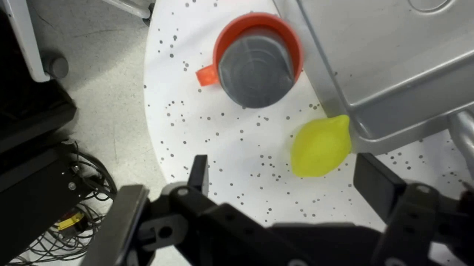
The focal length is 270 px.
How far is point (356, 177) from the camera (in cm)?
16.1
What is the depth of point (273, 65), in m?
0.153
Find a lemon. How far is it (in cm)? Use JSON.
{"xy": [320, 147], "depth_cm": 20.1}
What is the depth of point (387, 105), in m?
0.232
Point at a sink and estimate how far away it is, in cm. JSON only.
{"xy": [407, 44], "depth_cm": 24.9}
